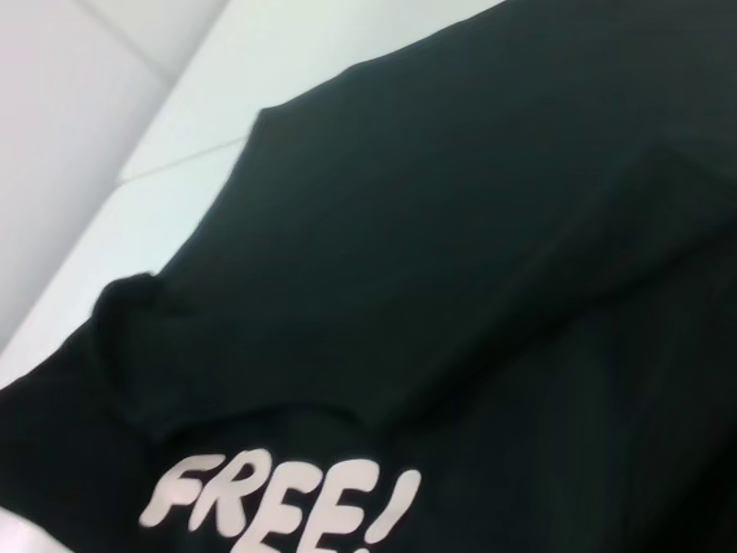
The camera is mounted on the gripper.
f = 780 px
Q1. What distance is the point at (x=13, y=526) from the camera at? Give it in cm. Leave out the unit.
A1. 54.7

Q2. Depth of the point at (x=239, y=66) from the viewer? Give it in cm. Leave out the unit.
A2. 84.7

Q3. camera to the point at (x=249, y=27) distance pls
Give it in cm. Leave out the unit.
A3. 91.2

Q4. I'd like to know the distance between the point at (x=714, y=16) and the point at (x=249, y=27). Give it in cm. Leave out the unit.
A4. 64.2

